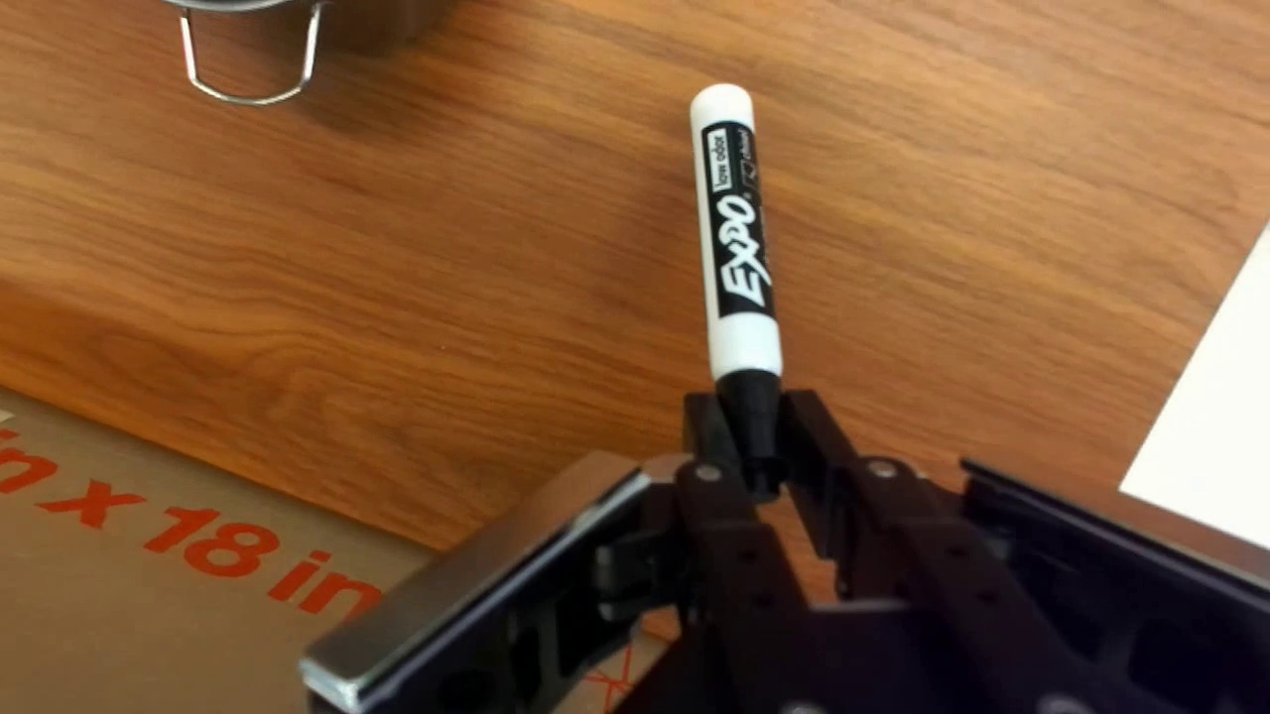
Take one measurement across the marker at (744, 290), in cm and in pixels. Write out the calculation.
True size ≈ 1.6 cm
Endpoints: (706, 295), (771, 287)
Apparent size = √((771 - 706)² + (295 - 287)²) = 65 px
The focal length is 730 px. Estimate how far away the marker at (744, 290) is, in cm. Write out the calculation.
Distance = focal length × true size / apparent size = 730 × 1.6 / 65 = 18.0 cm
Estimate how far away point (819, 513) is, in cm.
13.8
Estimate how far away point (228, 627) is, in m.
0.235
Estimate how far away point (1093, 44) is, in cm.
22.4
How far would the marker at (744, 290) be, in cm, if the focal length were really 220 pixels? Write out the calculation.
Distance = focal length × true size / apparent size = 220 × 1.6 / 65 = 5.4 cm
